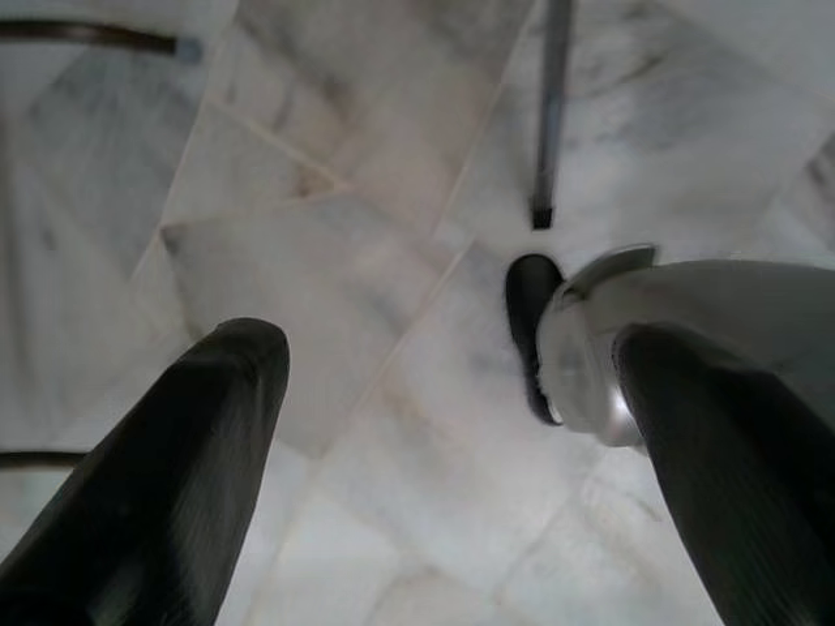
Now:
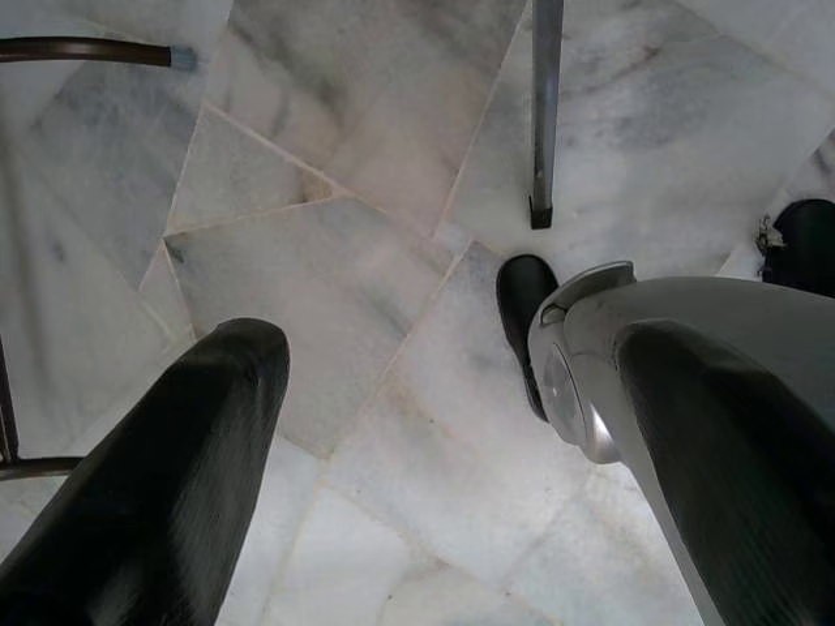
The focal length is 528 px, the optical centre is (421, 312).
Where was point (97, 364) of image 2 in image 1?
[83, 357]
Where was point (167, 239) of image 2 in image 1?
[163, 231]
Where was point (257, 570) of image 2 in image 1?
[241, 575]
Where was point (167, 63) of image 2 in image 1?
[171, 54]
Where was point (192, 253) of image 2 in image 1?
[188, 246]
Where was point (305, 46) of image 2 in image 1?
[311, 41]
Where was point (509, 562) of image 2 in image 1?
[502, 569]
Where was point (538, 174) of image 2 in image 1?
[541, 172]
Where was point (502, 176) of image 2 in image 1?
[504, 176]
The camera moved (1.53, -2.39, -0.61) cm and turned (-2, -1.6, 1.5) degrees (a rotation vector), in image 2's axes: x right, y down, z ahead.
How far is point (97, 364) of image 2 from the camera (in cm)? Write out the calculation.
In image 1: (83, 357)
Lens distortion: small
With the camera's turn undone = (83, 357) rotated by (2, 1.6, -1.5) degrees = (105, 346)
Disparity in y = 346 - 364 = -18 px
Pixels from centre = 346 - 312 = 34 px
Depth = (focal length * move down - pixels from centre * move ahead) / disparity = (528 * (-2.39) - 34 * (-0.61)) / (-18) = (-1261.92 - (-20.74)) / (-18) = -1241.18 / (-18) = 69.0 cm
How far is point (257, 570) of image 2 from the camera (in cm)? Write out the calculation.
In image 1: (241, 575)
Lens distortion: small
With the camera's turn undone = (241, 575) rotated by (2, 1.6, -1.5) degrees = (267, 554)
Disparity in y = 554 - 570 = -16 px
Pixels from centre = 554 - 312 = 242 px
Depth = (focal length * move down - pixels from centre * move ahead) / disparity = (528 * (-2.39) - 242 * (-0.61)) / (-16) = (-1261.92 - (-147.62)) / (-16) = -1114.3 / (-16) = 69.6 cm
